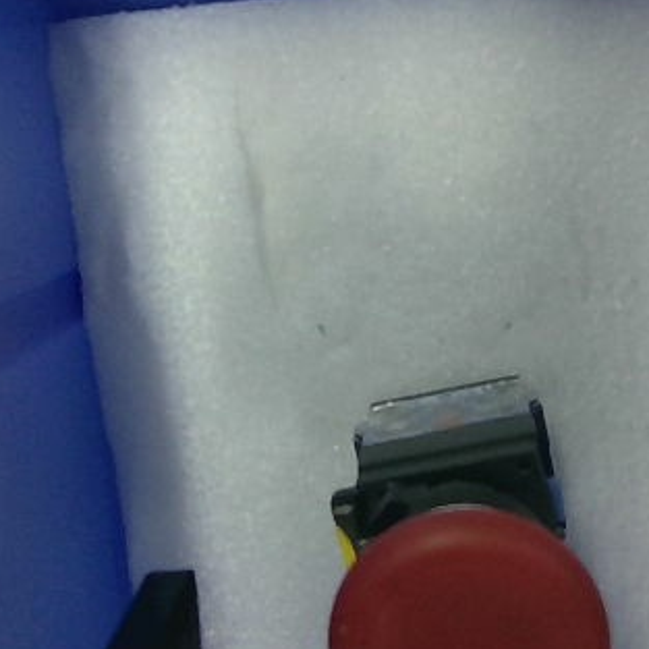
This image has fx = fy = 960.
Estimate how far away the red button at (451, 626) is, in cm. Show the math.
Physical span ~ 3.7 cm
Edge pixels: (330, 626), (606, 626)
Apparent span = 606 - 330 = 276 px
Depth = focal length * physical span / apparent span = 960 * 3.7 / 276 = 12.9 cm
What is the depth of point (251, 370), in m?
0.203
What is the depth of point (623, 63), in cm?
19.4
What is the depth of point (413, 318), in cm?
20.1
